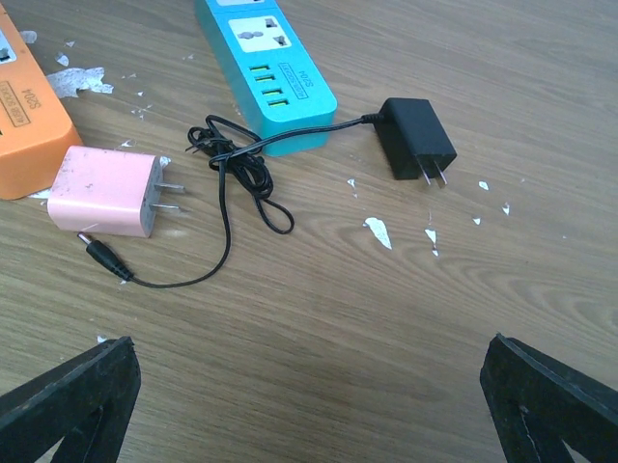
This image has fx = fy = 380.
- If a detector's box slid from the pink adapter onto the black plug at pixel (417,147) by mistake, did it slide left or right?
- right
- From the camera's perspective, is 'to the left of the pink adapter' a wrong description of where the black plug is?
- yes
